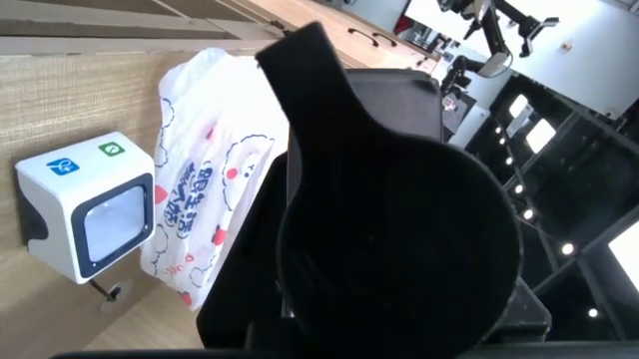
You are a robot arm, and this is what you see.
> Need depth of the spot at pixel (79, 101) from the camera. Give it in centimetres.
I'd estimate 28.3 cm.
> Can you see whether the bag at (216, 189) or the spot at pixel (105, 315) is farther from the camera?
It would be the spot at pixel (105, 315).
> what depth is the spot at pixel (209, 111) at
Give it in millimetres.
I'd say 348 mm.
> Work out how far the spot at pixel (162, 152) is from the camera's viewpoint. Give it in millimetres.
Approximately 351 mm.
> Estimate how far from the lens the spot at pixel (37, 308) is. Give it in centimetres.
Approximately 39.1 cm.
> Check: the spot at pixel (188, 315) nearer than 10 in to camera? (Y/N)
N
